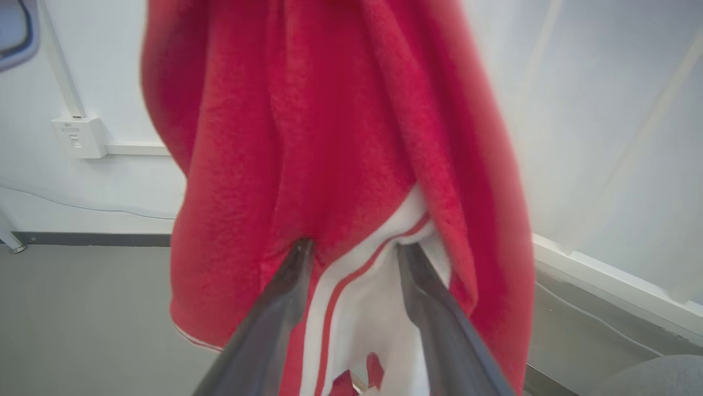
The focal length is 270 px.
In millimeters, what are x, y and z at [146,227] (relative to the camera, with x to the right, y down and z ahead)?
(-643, 26, 829)

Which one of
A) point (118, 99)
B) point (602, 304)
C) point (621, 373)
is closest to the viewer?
point (621, 373)

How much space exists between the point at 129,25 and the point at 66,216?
613mm

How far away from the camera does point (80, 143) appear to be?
651 mm

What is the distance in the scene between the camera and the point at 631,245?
69.8cm

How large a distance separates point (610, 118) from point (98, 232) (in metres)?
1.494

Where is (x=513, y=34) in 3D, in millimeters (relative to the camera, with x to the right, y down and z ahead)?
(394, -445, 625)

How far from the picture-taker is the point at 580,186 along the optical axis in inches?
28.88

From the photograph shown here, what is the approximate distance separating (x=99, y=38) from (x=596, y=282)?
3.901 ft

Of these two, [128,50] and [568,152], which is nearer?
[128,50]

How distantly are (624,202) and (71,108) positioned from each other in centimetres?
143.1

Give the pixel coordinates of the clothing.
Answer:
(329,138)

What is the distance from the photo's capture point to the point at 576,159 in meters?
0.716

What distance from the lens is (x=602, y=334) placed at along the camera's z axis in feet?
2.110

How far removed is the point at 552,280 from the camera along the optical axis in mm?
748

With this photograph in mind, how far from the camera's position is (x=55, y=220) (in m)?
0.784

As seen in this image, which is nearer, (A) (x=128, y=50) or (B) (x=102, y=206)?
(A) (x=128, y=50)

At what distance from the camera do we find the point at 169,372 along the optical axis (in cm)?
56.4
